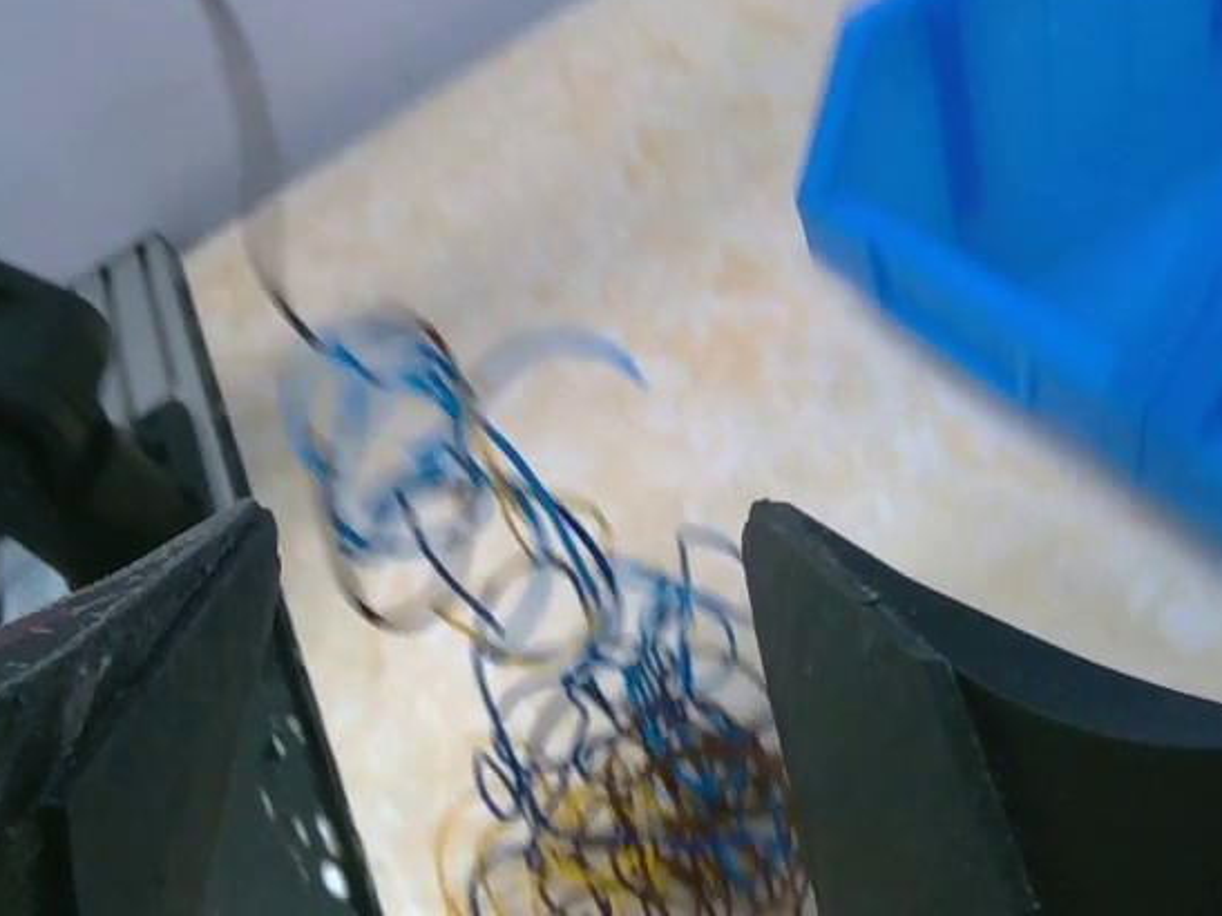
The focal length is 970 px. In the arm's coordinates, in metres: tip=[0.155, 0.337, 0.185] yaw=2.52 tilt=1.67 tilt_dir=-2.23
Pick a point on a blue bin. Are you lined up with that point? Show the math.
Blue bin: pixel (1142, 188)
Going straight down, the gripper lands at: (761, 897)
Error right in the image ≈ 0.189 m
Error up in the image ≈ 0.225 m
Image right, in the arm's axes = (cos(yaw), sin(yaw)) = (cos(2.52), sin(2.52)) = (-0.813, 0.582)
Image up, in the arm's axes = (-sin(yaw), cos(yaw)) = (-0.582, -0.813)
Move = error right × image right + error up × image up = 0.189 × (-0.813, 0.582) + 0.225 × (-0.582, -0.813) = (-0.285, -0.073) m
Goal = tip + move = (0.155, 0.337) + (-0.285, -0.073) = (-0.130, 0.264) m
Length of the move = √((-0.285)² + (-0.073)²) = 0.294 m
Lined up (within 0.02 m)? 0.294 ≥ 0.02, so no
